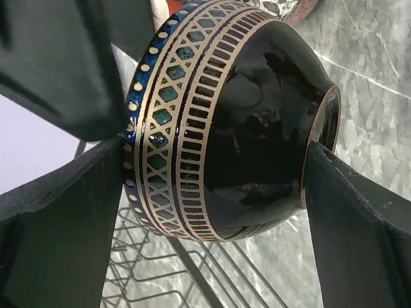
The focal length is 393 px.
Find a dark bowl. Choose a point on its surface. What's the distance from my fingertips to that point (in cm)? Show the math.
Where the fingertips would meet: pixel (217, 149), depth ≈ 14.9 cm
Dark bowl: pixel (225, 111), depth ≈ 13.0 cm
Ahead = object depth − fingertip depth = 13.0 − 14.9 = -1.9 cm
Right of the fingertips ≈ 0.4 cm
Down from the fingertips ≈ -1.5 cm
Total distance = √(ahead² + right² + down²) = √((-1.9)² + 0.4² + (-1.5)²) = 2.5 cm
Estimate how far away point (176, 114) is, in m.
0.129
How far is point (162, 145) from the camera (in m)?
0.131
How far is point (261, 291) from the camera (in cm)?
39.8
